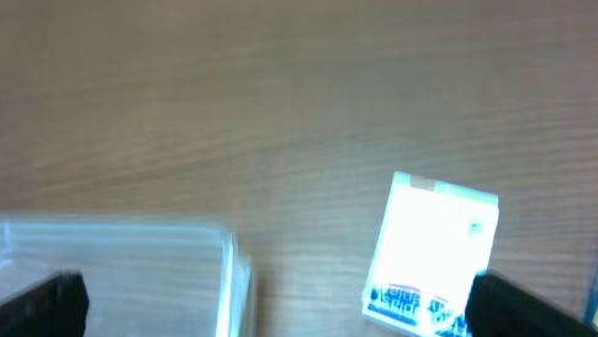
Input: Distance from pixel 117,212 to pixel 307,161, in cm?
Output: 20.6 cm
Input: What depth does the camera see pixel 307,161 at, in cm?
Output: 39.9 cm
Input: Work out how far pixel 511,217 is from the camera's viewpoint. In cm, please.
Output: 35.0 cm
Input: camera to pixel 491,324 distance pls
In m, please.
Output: 0.088 m
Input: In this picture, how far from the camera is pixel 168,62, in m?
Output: 0.478 m
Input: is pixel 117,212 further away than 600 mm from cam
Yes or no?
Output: no
